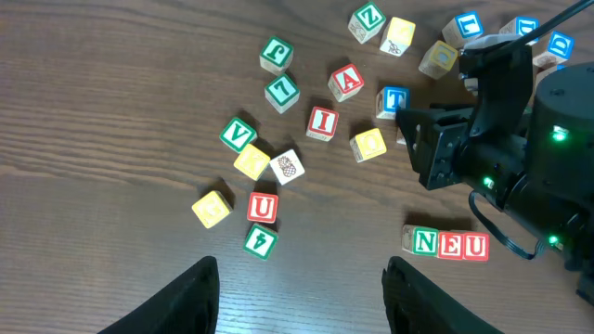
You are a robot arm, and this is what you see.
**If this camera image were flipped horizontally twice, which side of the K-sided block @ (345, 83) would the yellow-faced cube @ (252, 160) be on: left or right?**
Left.

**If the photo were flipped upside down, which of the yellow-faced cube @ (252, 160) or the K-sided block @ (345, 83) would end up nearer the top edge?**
The yellow-faced cube.

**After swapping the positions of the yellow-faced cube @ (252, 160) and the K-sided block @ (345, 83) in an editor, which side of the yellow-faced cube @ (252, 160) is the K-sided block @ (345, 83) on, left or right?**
Left.

